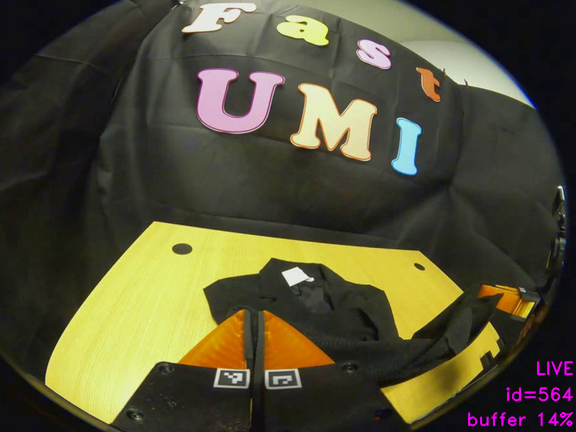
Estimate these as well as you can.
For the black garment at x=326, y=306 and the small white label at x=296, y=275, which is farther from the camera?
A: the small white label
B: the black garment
A
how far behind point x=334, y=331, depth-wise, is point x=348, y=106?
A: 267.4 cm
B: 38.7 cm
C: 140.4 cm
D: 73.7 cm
B
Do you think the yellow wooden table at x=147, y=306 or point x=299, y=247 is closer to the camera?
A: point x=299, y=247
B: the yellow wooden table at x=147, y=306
B
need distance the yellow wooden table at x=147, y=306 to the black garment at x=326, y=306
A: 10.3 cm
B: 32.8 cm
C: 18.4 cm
B
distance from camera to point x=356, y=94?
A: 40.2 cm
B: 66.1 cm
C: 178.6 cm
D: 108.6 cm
B
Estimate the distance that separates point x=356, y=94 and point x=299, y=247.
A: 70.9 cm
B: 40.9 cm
A
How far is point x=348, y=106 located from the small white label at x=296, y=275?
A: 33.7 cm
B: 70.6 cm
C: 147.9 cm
B
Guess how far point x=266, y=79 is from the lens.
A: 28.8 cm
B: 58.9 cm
B
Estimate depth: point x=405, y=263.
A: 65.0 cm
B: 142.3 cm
A
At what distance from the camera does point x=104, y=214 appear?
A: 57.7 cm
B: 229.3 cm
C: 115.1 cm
A
